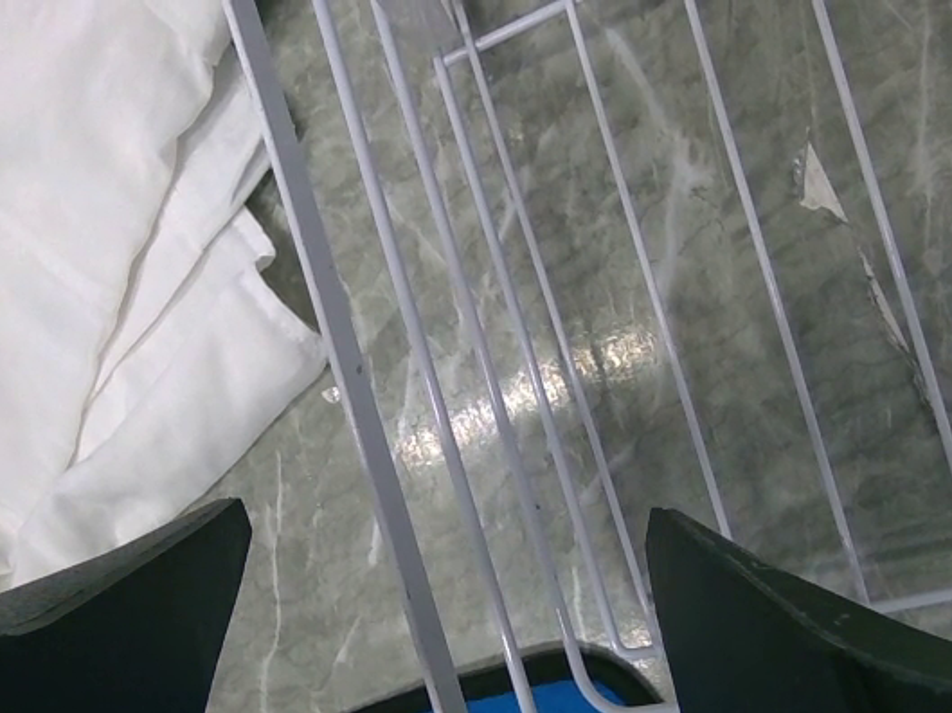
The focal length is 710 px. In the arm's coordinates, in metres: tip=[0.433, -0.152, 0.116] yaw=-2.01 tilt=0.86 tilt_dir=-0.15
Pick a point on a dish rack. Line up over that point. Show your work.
Dish rack: at (436, 26)
Spot straight below the gripper: (444, 520)
Offset right in the image: about -0.040 m
Offset up in the image: about 0.151 m
Image right, in the arm's axes = (cos(yaw), sin(yaw)) = (cos(-2.01), sin(-2.01)) = (-0.425, -0.905)
Image up, in the arm's axes = (-sin(yaw), cos(yaw)) = (0.905, -0.425)
Move = offset right * image right + offset up * image up = -0.040 * (-0.425, -0.905) + 0.151 * (0.905, -0.425) = (0.154, -0.028) m
New position = tip + move = (0.433, -0.152) + (0.154, -0.028) = (0.587, -0.180) m
Length of the move = sqrt(0.154^2 + (-0.028)^2) = 0.157 m
Lined up before moving (within 0.02 m)? 0.157 >= 0.02, so no
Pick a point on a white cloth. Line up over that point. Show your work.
White cloth: at (101, 350)
Spot straight below the gripper: (444, 520)
Offset right in the image: about -0.179 m
Offset up in the image: about 0.041 m
Image right, in the arm's axes = (cos(yaw), sin(yaw)) = (cos(-2.01), sin(-2.01)) = (-0.425, -0.905)
Image up, in the arm's axes = (-sin(yaw), cos(yaw)) = (0.905, -0.425)
Move = offset right * image right + offset up * image up = -0.179 * (-0.425, -0.905) + 0.041 * (0.905, -0.425) = (0.113, 0.145) m
New position = tip + move = (0.433, -0.152) + (0.113, 0.145) = (0.546, -0.007) m
Length of the move = sqrt(0.113^2 + 0.145^2) = 0.184 m
Lined up before moving (within 0.02 m)? 0.184 >= 0.02, so no
